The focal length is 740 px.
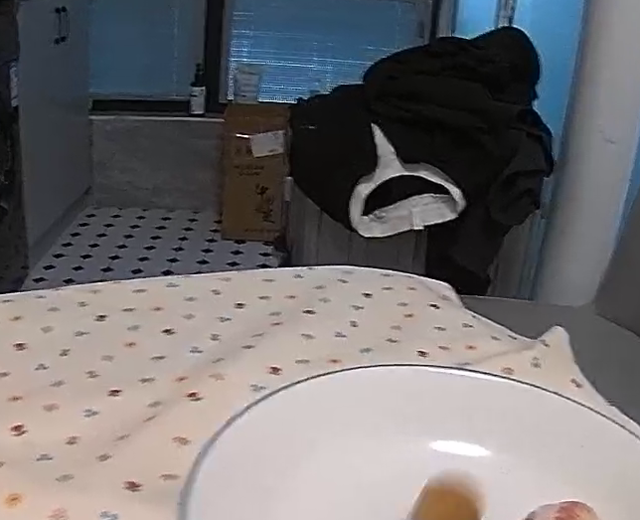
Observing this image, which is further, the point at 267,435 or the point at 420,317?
the point at 420,317

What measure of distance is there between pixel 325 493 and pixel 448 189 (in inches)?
36.18

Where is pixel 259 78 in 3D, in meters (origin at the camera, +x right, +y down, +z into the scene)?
(-0.223, -0.690, 2.736)

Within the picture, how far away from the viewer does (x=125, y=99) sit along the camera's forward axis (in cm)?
277.4

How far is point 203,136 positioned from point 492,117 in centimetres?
171.1

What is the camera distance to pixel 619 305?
1213mm

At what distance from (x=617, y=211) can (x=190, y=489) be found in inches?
45.17

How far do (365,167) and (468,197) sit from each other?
0.17 m

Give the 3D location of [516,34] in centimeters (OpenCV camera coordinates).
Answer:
(34.9, -42.1, 127.8)

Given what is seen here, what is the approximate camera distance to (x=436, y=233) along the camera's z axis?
123.1cm

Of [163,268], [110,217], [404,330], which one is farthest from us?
[110,217]

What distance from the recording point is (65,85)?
7.775 feet

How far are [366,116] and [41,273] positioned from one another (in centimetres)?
139.1

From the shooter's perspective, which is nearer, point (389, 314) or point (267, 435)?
point (267, 435)

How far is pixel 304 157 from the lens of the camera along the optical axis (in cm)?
118.9

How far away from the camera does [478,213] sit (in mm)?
1175

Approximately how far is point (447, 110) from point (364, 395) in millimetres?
904

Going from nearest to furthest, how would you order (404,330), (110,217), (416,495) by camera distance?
(416,495)
(404,330)
(110,217)

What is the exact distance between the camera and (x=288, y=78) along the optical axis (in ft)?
9.09

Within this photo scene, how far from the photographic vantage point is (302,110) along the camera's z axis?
48.48 inches

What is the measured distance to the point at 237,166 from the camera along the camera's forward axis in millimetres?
2471

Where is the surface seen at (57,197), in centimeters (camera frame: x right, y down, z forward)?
(-88.1, -23.5, 240.2)

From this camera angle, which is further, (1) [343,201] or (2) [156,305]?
(1) [343,201]
